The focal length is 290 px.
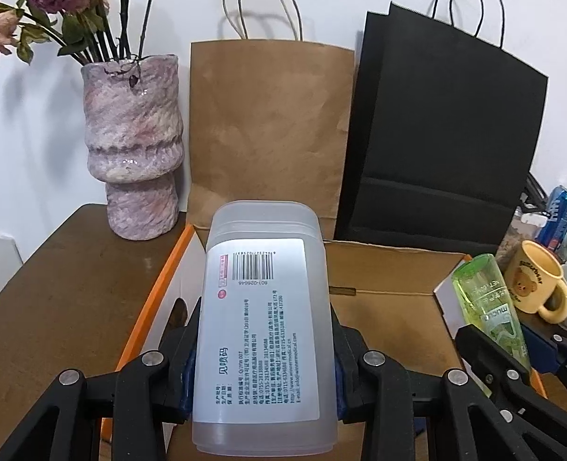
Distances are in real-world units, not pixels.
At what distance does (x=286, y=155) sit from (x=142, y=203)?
0.19 meters

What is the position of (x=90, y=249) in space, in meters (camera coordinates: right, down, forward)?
(-0.259, 0.026, 0.327)

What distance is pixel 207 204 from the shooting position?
37.9cm

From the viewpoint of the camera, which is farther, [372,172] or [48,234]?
[48,234]

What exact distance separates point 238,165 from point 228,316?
0.30 metres

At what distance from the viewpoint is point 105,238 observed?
35.1cm

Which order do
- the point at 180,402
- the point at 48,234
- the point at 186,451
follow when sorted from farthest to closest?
the point at 48,234 → the point at 186,451 → the point at 180,402

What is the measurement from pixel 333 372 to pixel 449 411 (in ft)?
0.11

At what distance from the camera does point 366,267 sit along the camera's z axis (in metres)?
0.31

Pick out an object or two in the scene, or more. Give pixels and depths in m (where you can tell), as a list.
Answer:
- brown table (44, 306): 0.233 m
- clear plastic bottle (264, 320)

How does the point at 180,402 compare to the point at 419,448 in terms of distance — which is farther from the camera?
the point at 419,448

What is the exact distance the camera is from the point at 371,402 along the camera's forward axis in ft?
0.20

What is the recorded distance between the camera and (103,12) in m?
0.19

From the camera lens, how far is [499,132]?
263 mm

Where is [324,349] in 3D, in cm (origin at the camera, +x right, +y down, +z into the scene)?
(1.1, 3.1, 7.1)

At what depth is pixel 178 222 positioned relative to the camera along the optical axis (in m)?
0.41

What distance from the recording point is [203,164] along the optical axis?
36.1 cm

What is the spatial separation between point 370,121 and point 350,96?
0.06m
